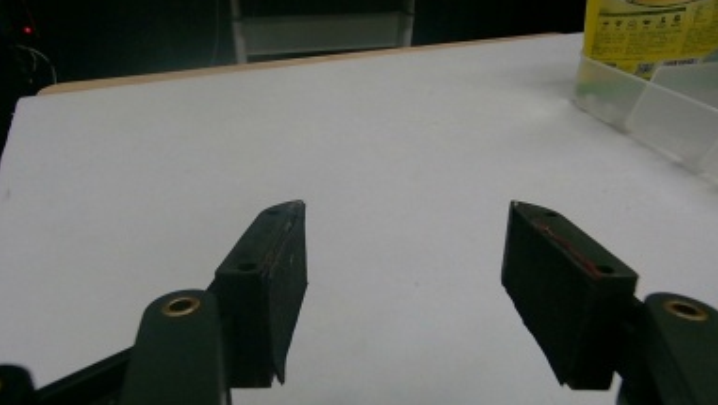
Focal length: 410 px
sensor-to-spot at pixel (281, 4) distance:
65 in
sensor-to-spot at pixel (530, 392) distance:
7 in
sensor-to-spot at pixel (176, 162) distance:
12 in
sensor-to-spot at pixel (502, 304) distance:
9 in
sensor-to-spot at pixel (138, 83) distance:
17 in
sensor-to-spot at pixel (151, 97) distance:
16 in
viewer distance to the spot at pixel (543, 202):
12 in
